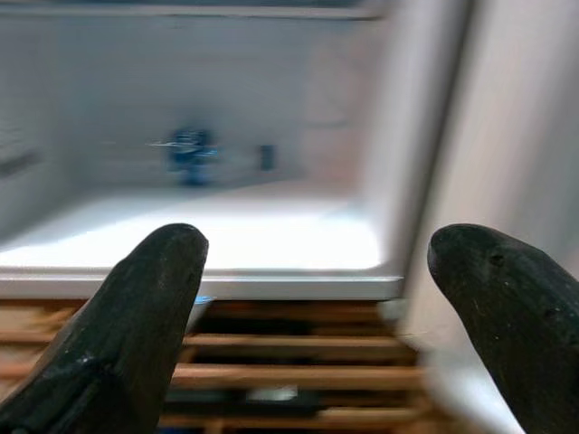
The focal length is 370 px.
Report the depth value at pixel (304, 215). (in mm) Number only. 388
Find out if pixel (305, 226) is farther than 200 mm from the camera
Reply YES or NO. YES.
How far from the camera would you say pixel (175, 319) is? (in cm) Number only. 7.6
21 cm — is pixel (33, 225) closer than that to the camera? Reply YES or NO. NO.
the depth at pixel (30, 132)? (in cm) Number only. 36.0
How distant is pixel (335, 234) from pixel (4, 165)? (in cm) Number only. 31.4
